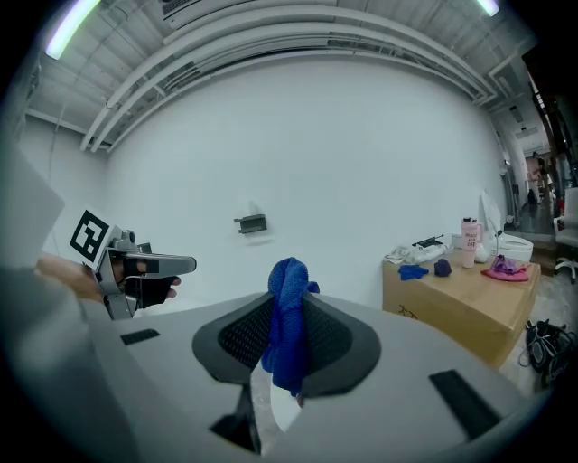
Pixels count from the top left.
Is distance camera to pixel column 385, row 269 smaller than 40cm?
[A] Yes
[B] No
B
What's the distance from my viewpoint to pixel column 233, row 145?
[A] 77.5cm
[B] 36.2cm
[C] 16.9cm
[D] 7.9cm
A
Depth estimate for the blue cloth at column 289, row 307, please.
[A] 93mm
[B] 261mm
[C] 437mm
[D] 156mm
A
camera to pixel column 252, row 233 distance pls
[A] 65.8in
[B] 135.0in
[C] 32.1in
C
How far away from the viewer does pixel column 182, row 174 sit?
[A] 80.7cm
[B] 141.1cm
A
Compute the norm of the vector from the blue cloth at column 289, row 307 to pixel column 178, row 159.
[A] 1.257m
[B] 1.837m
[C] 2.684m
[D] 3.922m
A
